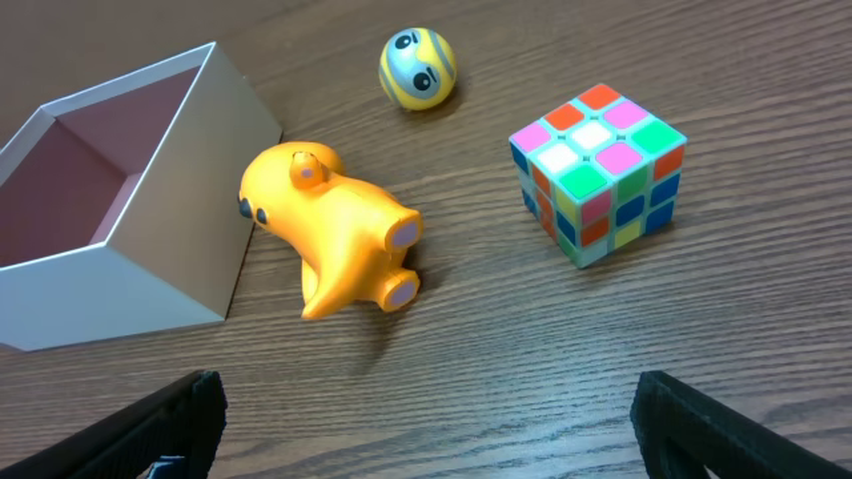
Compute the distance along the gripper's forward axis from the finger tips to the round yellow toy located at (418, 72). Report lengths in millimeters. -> 249 mm from the fingertips.
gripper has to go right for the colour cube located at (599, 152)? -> yes
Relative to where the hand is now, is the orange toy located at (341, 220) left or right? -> The answer is left.
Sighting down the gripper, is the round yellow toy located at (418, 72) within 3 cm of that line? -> no
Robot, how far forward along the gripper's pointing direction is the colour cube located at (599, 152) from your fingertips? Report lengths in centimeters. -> The colour cube located at (599, 152) is 11.7 cm ahead.
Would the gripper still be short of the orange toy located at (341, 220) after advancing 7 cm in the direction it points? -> yes
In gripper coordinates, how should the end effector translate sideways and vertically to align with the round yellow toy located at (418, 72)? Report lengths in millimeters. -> The alignment correction needed for the round yellow toy located at (418, 72) in the gripper frame is 4 mm to the left and 51 mm up.
